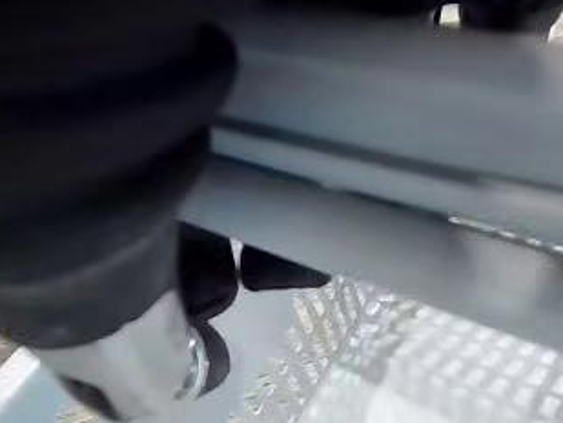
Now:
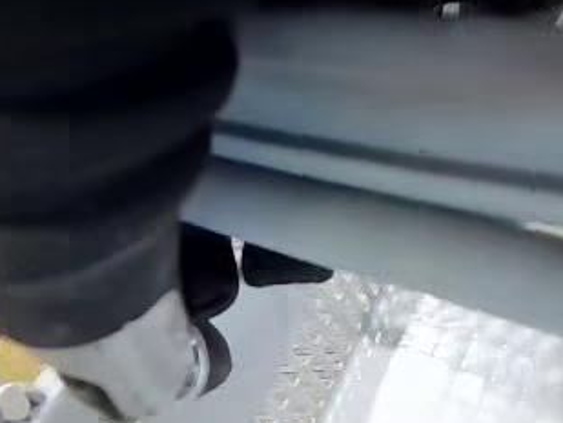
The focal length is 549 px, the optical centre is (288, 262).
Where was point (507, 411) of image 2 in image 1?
[318, 404]
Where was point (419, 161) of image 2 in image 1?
on the gripper
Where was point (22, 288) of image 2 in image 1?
on the gripper
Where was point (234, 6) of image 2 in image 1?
on the gripper
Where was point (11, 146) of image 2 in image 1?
on the gripper
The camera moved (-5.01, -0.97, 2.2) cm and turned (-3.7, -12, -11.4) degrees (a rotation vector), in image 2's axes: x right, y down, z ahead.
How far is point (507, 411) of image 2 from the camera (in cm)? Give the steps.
In image 1: (318, 404)
Lens distortion: small
With the camera's turn undone = (318, 404) rotated by (3.7, 12, 11.4) degrees = (408, 385)
Shift in x = 408 - 507 = -99 px
Pixels from centre = 408 - 288 = 120 px
Depth = (focal length * move right - pixels from centre * move ahead) / shift = (549 * (-5.01) - 120 * 2.2) / (-99) = (-2750.49 - 264) / (-99) = -3014.49 / (-99) = 30.4 cm
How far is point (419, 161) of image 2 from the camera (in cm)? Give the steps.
In image 1: it moves with the camera, so can't triangulate
Depth ≈ 6.5 cm
